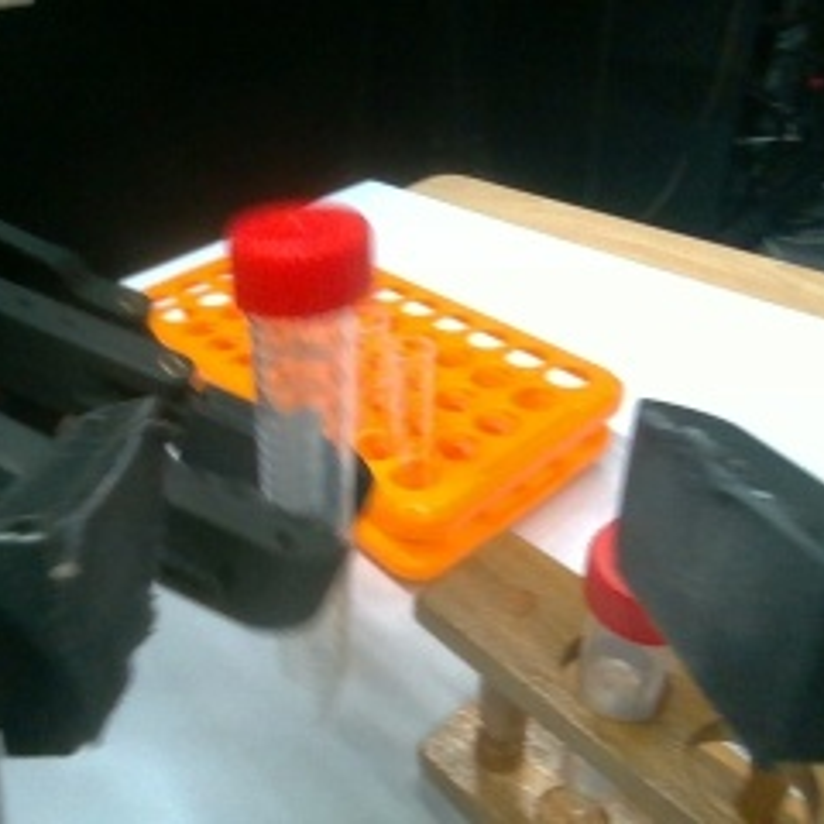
* **width of the red cap seen at x=296, y=245 (centimetres):** 1.9
* **the wooden stand depth (centimetres):** 17.8
* **closest between the orange rack and the red cap seen at x=296, y=245:** red cap
